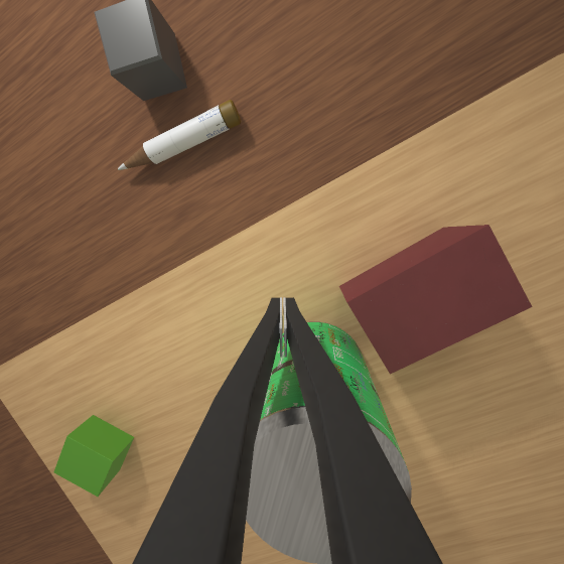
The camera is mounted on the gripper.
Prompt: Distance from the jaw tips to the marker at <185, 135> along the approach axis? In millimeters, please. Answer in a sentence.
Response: The fingertips would draw even with the marker at <185, 135> after a forward move of 54 millimeters.

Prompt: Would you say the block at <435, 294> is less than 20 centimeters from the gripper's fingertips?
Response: Yes

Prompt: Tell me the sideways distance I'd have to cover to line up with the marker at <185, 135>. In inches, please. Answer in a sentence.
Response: The left/right displacement of the marker at <185, 135> relative to the tool tip is 2.6 inches to the left.

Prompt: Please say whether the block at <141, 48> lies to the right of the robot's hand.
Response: No

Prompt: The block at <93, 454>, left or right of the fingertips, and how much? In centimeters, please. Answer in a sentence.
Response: The horizontal offset in the image from the tool tip to the block at <93, 454> is 15.8 centimeters to the left.

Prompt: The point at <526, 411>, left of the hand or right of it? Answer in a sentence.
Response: The side of the gripper that the point at <526, 411> is on is the right.

